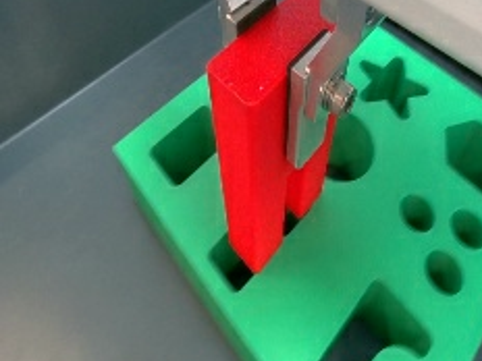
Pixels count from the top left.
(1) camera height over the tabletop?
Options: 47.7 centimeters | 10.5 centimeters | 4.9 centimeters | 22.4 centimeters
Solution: 22.4 centimeters
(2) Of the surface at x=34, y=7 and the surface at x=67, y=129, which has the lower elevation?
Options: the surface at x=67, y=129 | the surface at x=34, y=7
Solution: the surface at x=67, y=129
